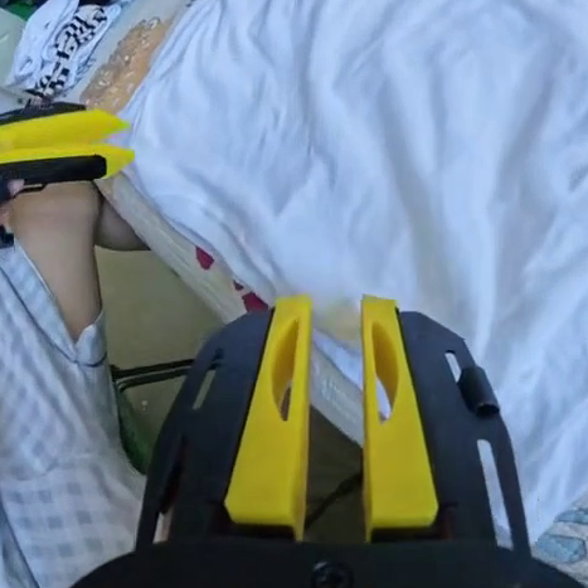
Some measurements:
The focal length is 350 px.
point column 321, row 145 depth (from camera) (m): 0.229
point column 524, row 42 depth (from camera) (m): 0.162
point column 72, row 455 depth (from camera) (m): 0.245
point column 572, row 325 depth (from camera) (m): 0.140
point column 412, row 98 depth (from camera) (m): 0.199
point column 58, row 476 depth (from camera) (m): 0.223
